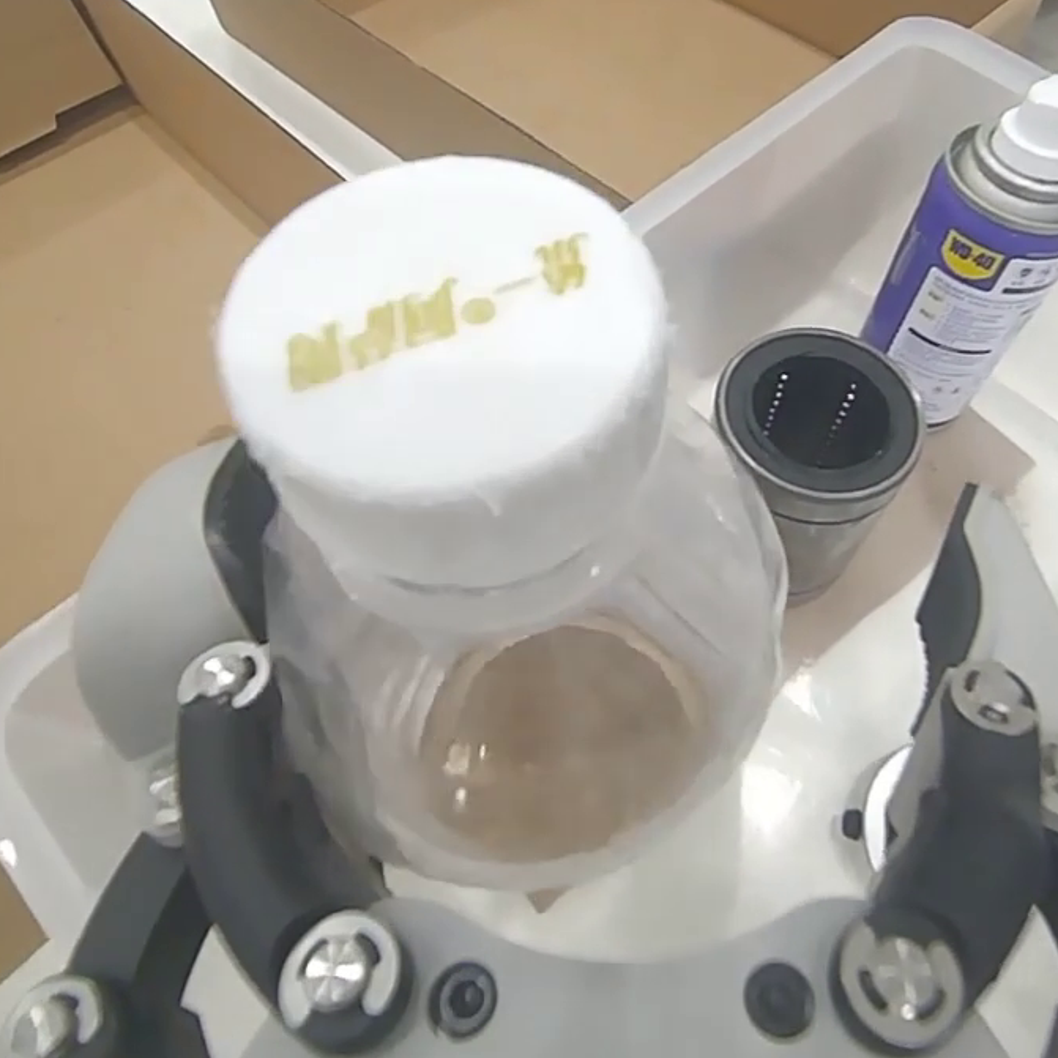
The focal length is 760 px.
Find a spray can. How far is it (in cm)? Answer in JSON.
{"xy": [1017, 193], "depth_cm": 18.2}
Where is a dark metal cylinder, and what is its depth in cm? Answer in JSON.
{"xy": [814, 413], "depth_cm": 20.3}
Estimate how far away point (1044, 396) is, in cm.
27.4
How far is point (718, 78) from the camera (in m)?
0.367
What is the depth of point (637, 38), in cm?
38.1
